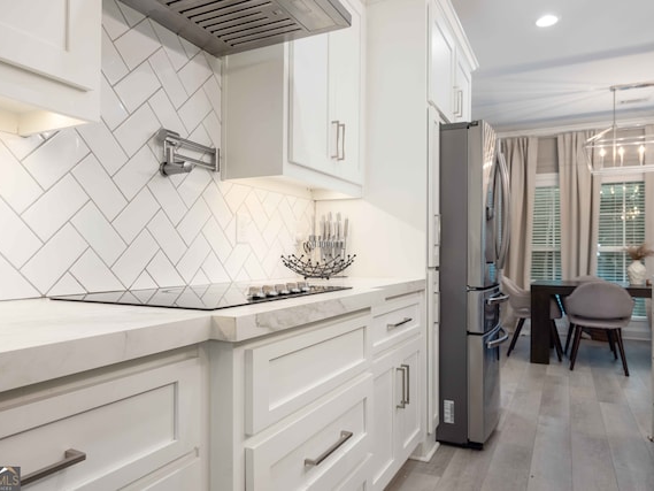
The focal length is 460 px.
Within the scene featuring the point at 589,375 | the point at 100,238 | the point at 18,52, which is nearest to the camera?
the point at 18,52

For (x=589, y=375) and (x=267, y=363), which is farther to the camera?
(x=589, y=375)

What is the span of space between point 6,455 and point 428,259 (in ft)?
6.43

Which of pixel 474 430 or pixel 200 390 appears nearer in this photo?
pixel 200 390

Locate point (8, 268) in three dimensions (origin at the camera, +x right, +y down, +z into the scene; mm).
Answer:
(-798, 58, 1138)

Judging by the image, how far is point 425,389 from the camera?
232cm

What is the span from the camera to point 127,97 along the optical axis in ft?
4.71

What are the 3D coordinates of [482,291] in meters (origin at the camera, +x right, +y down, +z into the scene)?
(0.80, 0.24, 2.40)

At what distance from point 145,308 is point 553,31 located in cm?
357

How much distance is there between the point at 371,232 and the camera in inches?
94.7

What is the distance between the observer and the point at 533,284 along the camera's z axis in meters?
4.53

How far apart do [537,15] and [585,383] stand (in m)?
2.76

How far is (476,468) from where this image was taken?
220 cm

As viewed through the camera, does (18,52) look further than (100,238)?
No

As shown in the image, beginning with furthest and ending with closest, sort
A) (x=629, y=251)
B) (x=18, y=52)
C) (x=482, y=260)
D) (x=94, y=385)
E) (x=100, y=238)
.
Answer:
(x=629, y=251)
(x=482, y=260)
(x=100, y=238)
(x=18, y=52)
(x=94, y=385)

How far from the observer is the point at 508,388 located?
3.56 m

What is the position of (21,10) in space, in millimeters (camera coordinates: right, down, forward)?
(-595, -456, 883)

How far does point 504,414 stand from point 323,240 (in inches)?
67.3

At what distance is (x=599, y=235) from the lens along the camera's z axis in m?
5.73

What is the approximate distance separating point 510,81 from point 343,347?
3882 millimetres

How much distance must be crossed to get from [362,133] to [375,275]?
2.38 ft

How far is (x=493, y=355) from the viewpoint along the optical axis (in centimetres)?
261

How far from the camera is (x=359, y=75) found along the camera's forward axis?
90.6 inches
